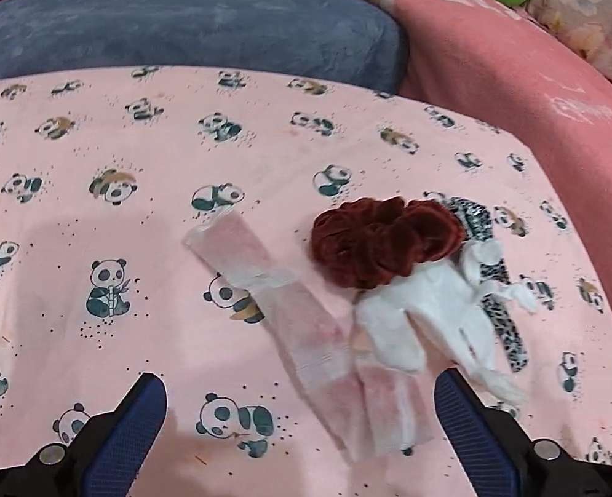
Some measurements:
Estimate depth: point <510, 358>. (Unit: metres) 0.201
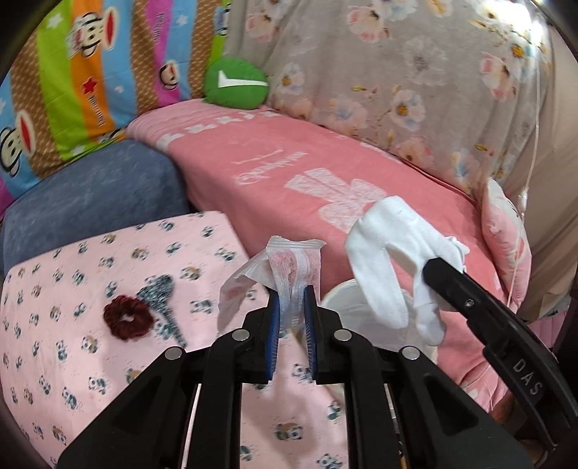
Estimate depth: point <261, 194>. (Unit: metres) 0.476
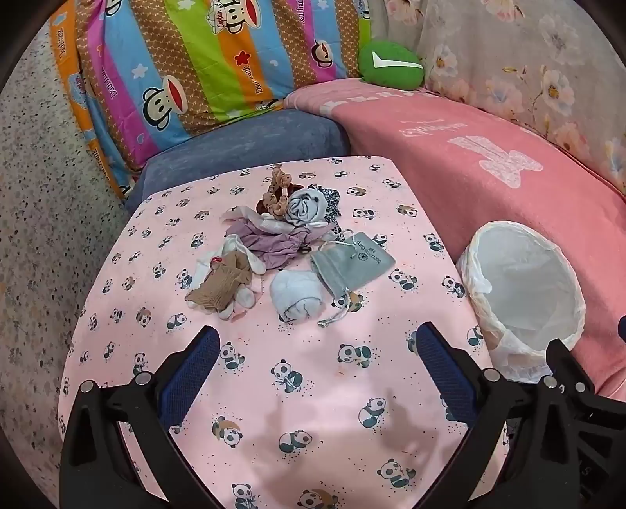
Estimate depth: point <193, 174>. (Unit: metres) 0.592
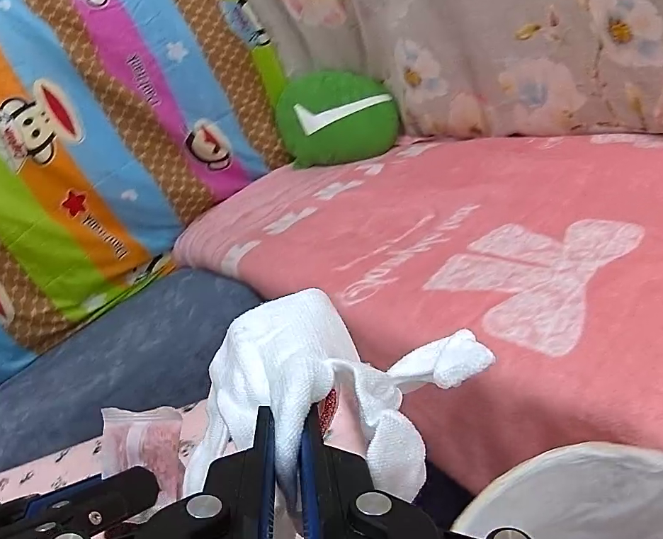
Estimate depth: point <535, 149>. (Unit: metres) 0.818
